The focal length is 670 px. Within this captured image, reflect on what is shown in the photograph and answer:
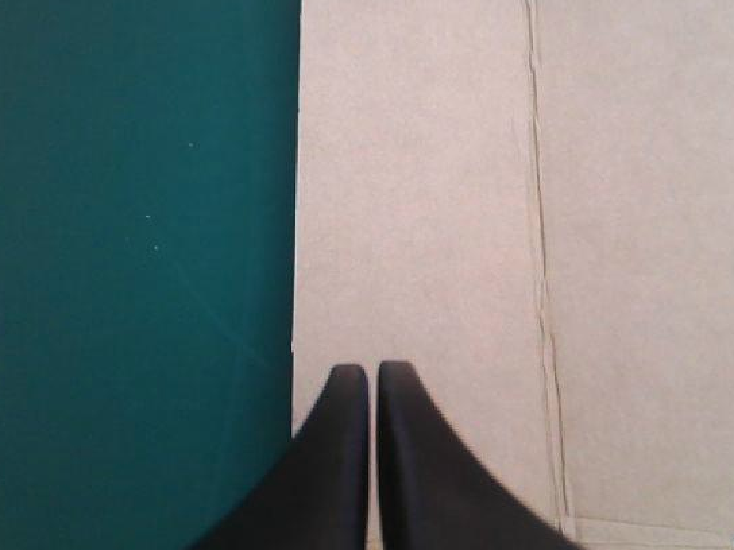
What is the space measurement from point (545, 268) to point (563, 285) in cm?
1.0

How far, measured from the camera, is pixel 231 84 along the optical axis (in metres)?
0.347

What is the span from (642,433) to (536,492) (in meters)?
0.050

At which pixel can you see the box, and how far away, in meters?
(615, 215), 0.295 meters

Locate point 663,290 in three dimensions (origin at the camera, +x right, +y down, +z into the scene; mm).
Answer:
(125, 6, 286)

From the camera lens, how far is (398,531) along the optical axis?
0.257 ft

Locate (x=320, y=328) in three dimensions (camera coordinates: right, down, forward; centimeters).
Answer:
(-2.2, 2.5, 31.0)

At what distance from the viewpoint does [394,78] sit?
32.8 centimetres

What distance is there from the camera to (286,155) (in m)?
0.333

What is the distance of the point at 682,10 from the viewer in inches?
12.02

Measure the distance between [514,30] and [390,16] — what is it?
0.207ft

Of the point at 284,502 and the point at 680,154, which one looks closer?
the point at 284,502

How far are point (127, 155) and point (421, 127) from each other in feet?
0.509

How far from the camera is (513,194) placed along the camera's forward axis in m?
0.306

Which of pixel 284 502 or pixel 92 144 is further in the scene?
pixel 92 144

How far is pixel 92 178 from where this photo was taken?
13.66 inches

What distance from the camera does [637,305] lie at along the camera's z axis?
0.941ft
